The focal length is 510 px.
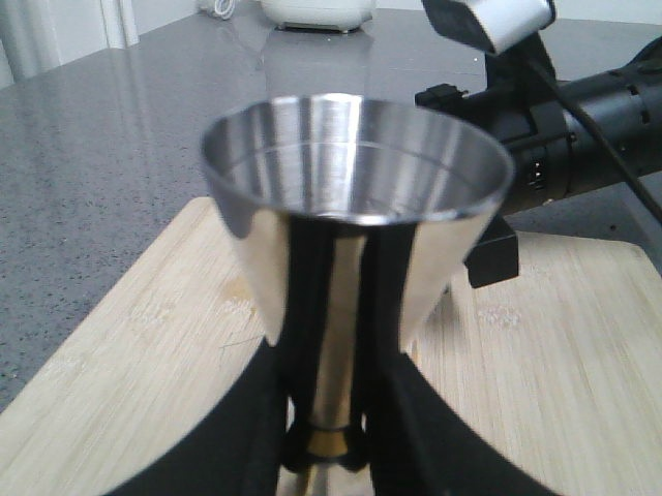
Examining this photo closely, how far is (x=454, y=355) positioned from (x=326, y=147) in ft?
0.488

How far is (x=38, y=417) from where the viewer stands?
0.611ft

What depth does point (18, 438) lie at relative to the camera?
0.178m

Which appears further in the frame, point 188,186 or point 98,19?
point 98,19

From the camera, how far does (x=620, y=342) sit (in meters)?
0.230

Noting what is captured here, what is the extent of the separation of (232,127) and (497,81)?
195 mm

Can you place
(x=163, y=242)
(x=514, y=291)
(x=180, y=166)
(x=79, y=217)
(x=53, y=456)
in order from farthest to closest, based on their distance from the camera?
(x=180, y=166) > (x=79, y=217) > (x=163, y=242) > (x=514, y=291) > (x=53, y=456)

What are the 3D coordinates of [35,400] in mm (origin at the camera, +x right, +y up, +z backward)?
(-111, -65, -193)

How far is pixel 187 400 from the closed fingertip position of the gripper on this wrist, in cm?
10.1

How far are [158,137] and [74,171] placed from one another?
8.7cm

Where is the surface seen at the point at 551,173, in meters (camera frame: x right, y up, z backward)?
(0.100, 0.025, -0.233)

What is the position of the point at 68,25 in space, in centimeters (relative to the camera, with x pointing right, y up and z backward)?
(-34.8, 26.8, -68.2)

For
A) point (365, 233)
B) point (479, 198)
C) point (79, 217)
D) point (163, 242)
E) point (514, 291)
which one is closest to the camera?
point (365, 233)

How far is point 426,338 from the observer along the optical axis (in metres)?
0.228

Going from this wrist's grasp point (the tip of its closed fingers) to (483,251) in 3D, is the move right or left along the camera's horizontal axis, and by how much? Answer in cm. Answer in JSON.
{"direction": "right", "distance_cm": 5.8}

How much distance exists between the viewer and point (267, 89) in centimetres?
61.7

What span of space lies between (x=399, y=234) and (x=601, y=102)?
8.37 inches

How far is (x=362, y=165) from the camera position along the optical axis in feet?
0.331

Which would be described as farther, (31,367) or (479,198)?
(31,367)

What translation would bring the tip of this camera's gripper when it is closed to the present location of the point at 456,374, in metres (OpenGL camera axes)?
(0.052, -0.028, -0.094)

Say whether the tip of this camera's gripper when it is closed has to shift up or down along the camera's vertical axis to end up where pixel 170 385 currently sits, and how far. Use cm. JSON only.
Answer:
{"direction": "down", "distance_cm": 2.9}

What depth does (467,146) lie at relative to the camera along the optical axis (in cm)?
8.7

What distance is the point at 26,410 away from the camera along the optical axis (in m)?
0.188

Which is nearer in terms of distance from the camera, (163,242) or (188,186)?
(163,242)

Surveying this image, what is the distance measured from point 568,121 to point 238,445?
212mm

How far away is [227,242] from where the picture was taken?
291 mm

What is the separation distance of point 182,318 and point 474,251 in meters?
0.133
